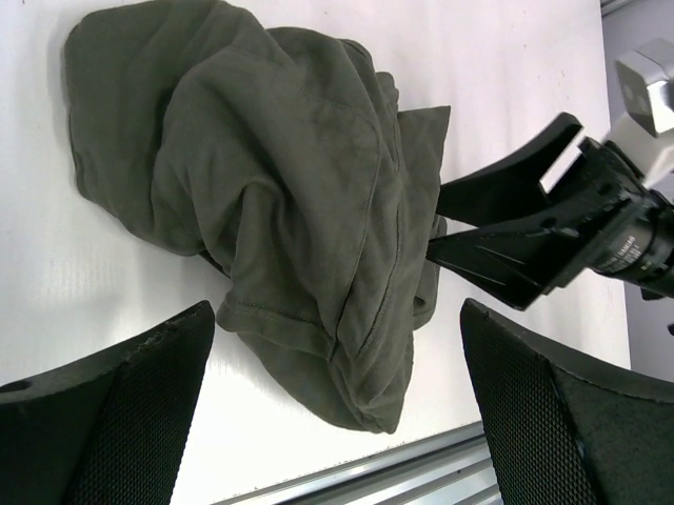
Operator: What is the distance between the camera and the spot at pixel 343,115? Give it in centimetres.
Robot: roughly 19.2 centimetres
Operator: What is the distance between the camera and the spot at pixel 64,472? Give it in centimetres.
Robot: roughly 6.9 centimetres
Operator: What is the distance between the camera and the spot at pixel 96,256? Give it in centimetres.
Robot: roughly 23.2 centimetres
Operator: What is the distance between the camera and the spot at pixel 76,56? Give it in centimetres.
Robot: roughly 21.6 centimetres
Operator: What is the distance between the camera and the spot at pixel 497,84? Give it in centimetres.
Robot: roughly 50.4 centimetres
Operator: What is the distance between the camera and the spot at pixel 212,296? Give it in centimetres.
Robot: roughly 27.0 centimetres
